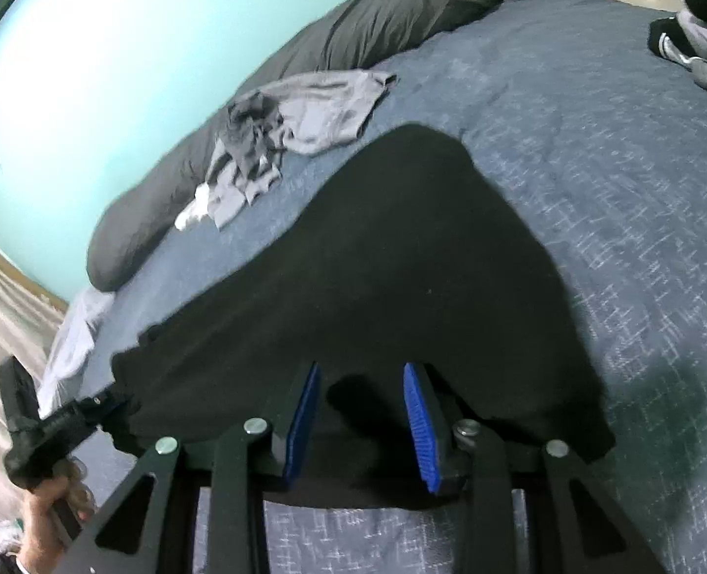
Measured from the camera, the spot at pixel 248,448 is 7 centimetres away.
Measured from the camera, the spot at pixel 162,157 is 86 centimetres away.
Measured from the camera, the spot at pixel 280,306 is 17 centimetres away.
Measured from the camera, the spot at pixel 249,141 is 55 centimetres away.
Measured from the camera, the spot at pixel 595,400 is 9 centimetres away.
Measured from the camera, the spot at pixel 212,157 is 72 centimetres away.
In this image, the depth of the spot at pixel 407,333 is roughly 12 centimetres.
